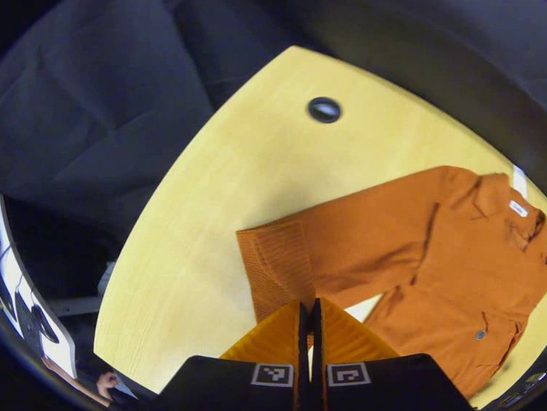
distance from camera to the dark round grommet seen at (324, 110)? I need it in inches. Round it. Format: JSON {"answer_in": 12}
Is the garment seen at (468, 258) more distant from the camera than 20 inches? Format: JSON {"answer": false}
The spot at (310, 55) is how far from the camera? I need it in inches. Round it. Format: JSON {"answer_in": 13}
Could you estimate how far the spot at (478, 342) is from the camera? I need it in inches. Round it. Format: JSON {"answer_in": 8}
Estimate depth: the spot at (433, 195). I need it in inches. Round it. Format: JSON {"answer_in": 10}
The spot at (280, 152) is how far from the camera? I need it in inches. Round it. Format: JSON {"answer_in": 12}
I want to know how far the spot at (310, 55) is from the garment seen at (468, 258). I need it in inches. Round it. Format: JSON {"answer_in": 18}
